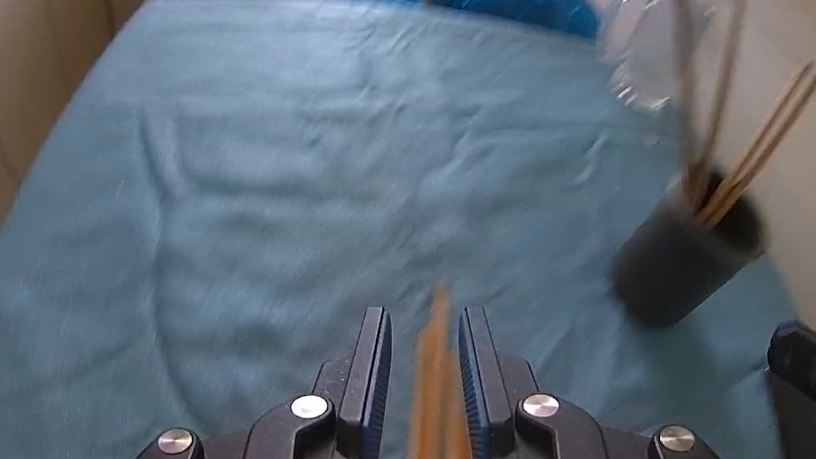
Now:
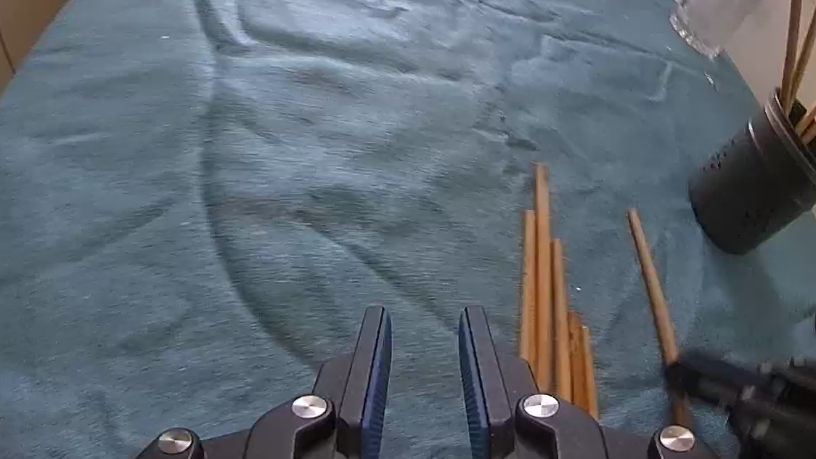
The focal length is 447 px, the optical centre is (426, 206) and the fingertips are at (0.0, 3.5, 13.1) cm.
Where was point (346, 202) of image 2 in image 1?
[264, 335]
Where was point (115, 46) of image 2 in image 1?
[81, 201]
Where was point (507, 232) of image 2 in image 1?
[404, 349]
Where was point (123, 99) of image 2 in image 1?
[91, 250]
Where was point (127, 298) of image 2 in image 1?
[108, 412]
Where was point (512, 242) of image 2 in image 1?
[408, 358]
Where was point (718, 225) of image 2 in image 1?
[641, 301]
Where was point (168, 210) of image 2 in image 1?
[132, 344]
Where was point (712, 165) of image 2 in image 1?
[630, 245]
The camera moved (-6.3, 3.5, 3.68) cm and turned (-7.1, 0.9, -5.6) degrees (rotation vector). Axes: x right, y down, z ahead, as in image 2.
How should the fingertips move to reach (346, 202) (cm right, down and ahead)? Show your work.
Same point in image 1: (264, 335)
Lens distortion: too large to triangulate
Estimated depth ≈ 20.1 cm
Right of the camera = (x - centre x) * depth / focal length = (346 - 426) * 20.1 / 447 = -3.6 cm
Down from the camera = (y - centre y) * depth / focal length = (202 - 206) * 20.1 / 447 = -0.2 cm
From the fingertips = (right, down, depth) - fingertips = (-3.6, -0.2, 20.1) - (0.0, 3.5, 13.1) = (-3.6, -3.7, 7.0) cm
Between the fingers? no
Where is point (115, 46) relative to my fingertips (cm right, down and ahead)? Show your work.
Same point in image 1: (81, 201)
Lens distortion: too large to triangulate
Estimated depth ≈ 20.7 cm
Right of the camera ≈ -18.6 cm
Down from the camera ≈ -9.6 cm
From the fingertips = (right, down, depth) - fingertips = (-18.6, -9.6, 20.7) - (0.0, 3.5, 13.1) = (-18.6, -13.1, 7.6) cm
Between the fingers? no
